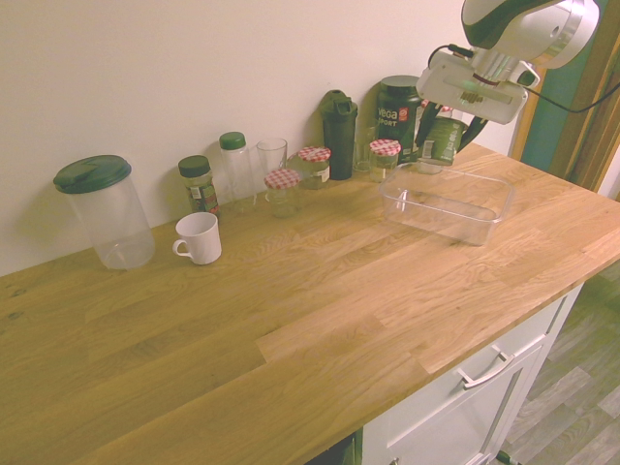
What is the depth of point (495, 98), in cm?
68.8
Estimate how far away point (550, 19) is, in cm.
49.1
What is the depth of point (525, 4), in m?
0.45
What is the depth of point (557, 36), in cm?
50.4
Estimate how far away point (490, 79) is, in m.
0.65
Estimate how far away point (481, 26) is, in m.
0.50
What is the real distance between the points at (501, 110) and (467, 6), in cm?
24.8
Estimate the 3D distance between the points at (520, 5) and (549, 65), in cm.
14.2
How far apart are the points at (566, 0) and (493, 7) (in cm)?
9.9
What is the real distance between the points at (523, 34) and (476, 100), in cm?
19.1
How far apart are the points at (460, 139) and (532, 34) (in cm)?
27.8
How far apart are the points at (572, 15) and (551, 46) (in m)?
0.04
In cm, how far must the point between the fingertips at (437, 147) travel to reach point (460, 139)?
4.6
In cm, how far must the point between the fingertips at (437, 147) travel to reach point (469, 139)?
6.2
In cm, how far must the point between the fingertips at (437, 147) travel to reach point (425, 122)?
6.7
